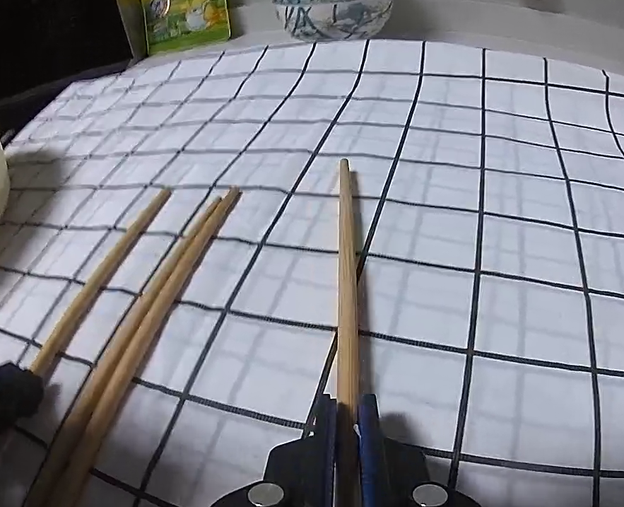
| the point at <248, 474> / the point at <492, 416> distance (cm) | 7.9 |
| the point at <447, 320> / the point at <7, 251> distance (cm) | 26.5 |
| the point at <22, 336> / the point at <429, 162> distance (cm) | 22.7 |
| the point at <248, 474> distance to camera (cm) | 11.9 |
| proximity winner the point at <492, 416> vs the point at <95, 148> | point at <492, 416> |
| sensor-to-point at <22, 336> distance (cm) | 17.5 |
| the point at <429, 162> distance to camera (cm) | 22.6 |
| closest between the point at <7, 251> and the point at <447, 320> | point at <447, 320> |
